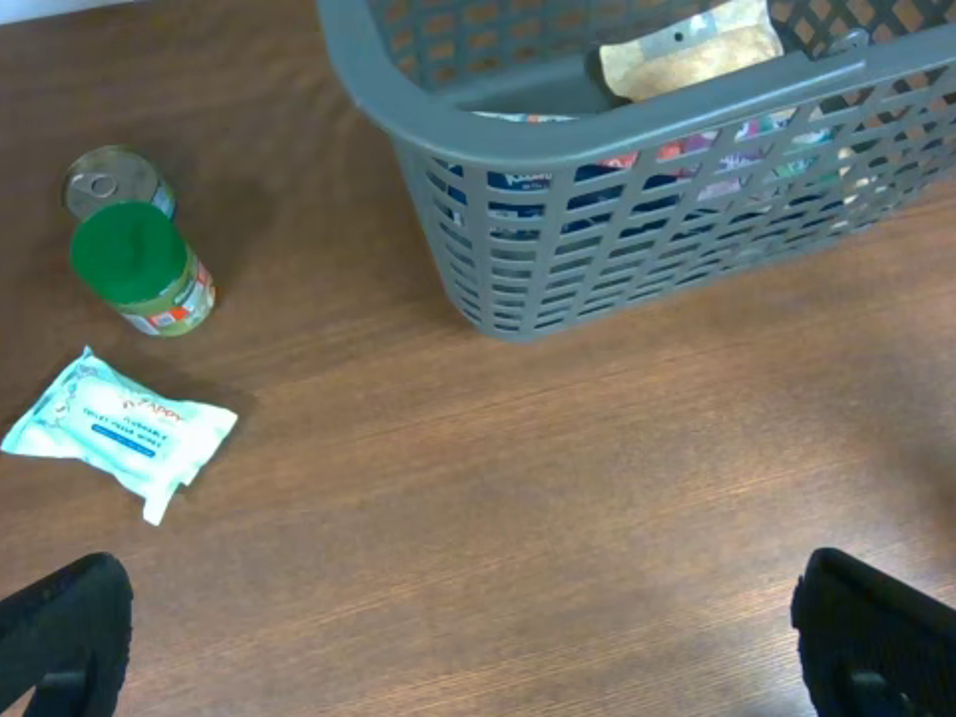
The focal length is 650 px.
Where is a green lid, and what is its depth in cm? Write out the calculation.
Location: (128, 241)
Edges: (91, 215), (164, 288)
Apparent span = √((164 - 91)² + (288 - 215)²) = 103 px
Physical span ≈ 6.9 cm
Distance from the camera = focal length · physical span / apparent span = 650 · 6.9 / 103 = 43.5 cm
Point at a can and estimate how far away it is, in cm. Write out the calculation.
Location: (110, 178)
Edges: (64, 183), (163, 181)
Apparent span = √((163 - 64)² + (183 - 181)²) = 99 px
Physical span ≈ 7.5 cm
Distance from the camera = focal length · physical span / apparent span = 650 · 7.5 / 99 = 49.2 cm
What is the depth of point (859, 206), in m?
0.423
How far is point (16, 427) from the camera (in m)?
0.429
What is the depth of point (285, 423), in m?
0.458
